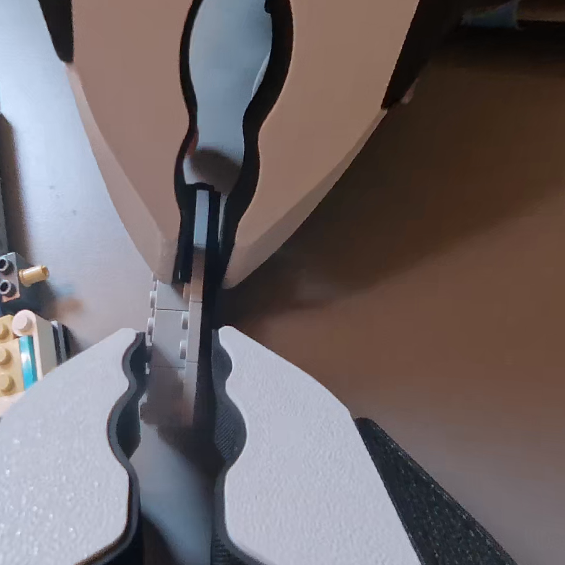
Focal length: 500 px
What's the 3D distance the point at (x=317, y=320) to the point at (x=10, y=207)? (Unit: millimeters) Estimated: 116 mm.
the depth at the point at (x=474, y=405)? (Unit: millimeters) It's about 135 mm away.
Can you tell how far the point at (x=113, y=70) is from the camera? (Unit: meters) 0.102 m.
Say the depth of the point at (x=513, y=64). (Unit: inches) About 6.7 in.
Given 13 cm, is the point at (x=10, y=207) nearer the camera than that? no
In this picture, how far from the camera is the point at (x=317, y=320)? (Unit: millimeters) Maybe 147 mm.
